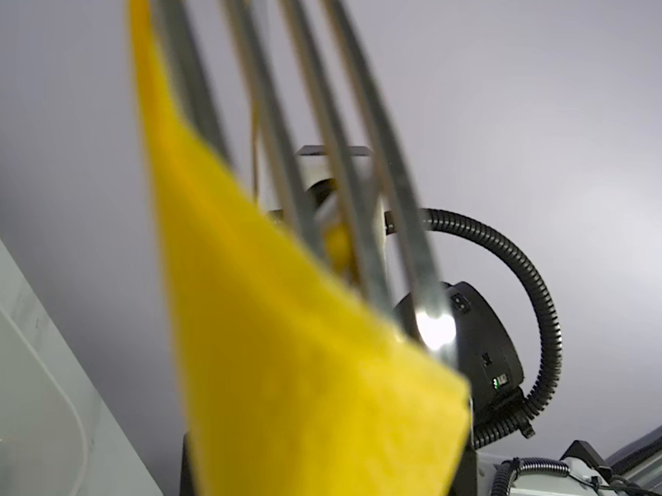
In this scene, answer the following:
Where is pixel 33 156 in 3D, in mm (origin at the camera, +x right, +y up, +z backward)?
(-394, 114, -647)

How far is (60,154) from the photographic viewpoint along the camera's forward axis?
2.134 feet

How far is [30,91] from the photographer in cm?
63.5

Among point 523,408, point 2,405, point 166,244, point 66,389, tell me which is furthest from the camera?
point 66,389

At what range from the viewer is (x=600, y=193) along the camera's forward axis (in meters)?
0.715

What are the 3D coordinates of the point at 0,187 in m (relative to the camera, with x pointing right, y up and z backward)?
(-0.438, 0.075, -0.649)

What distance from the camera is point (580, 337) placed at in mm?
747

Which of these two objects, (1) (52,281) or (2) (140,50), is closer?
(2) (140,50)

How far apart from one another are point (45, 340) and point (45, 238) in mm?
153

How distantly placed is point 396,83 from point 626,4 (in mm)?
315

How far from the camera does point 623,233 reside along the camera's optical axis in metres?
0.726

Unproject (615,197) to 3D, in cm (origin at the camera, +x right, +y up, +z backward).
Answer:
(38.0, 6.7, -71.7)

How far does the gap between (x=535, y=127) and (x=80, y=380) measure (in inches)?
25.44

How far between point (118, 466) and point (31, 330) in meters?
0.176

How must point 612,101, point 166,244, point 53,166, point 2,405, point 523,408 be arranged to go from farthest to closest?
point 612,101
point 53,166
point 2,405
point 523,408
point 166,244

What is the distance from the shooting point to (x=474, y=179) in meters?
0.700

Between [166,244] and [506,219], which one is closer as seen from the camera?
[166,244]

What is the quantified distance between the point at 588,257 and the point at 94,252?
0.670m

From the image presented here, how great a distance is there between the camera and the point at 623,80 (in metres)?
0.693

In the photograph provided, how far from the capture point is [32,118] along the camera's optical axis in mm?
640

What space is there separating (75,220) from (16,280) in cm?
11.3

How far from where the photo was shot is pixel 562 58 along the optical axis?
682 mm

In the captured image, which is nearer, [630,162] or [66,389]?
[66,389]
